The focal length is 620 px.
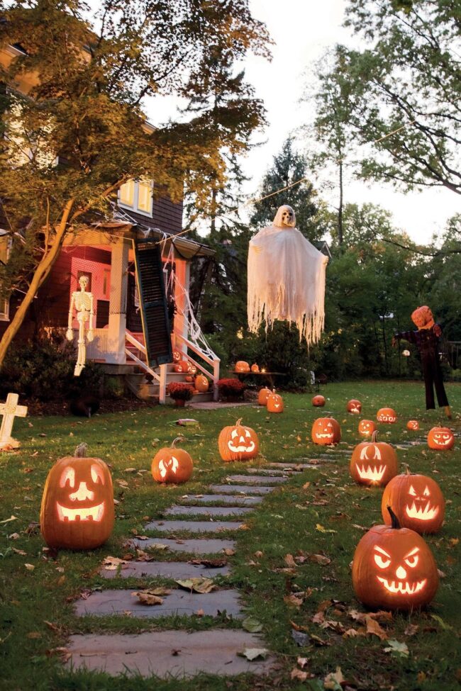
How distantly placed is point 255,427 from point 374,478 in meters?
4.90

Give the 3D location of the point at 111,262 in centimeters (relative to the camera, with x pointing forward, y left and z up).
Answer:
(1487, 287, 200)

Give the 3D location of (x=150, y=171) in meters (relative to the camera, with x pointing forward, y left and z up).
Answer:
(9.58, 1.25, 2.70)

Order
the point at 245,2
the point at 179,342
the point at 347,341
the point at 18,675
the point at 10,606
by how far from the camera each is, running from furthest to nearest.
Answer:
the point at 347,341 > the point at 179,342 > the point at 245,2 > the point at 10,606 > the point at 18,675

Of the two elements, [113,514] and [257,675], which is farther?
[113,514]

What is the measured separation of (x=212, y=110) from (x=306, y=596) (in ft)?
29.1

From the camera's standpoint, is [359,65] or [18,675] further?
[359,65]

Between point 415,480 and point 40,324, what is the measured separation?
11677mm

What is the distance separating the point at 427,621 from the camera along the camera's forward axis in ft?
9.78

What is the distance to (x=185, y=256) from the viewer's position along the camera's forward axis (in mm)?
16656

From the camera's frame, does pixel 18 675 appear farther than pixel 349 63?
No

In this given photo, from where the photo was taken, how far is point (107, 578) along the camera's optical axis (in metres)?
3.42

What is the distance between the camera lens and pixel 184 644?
2.62 meters

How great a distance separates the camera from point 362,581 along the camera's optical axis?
10.3 ft

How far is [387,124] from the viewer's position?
18531 mm

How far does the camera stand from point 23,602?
9.89ft

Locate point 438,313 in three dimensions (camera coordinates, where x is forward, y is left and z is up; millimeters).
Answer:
(33344, -11265, 1727)

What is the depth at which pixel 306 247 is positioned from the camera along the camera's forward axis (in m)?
8.94

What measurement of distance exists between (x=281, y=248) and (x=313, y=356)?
44.6ft

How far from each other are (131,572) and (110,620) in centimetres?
72

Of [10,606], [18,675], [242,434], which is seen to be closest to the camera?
[18,675]

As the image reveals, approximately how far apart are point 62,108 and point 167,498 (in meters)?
6.22

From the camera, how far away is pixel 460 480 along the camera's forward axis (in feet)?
20.8
